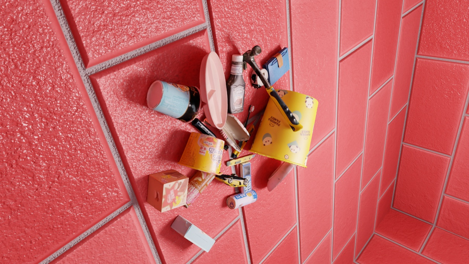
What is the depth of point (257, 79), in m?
1.206
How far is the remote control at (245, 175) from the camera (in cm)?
133.4
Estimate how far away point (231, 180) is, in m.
1.224
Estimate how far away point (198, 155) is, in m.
1.000
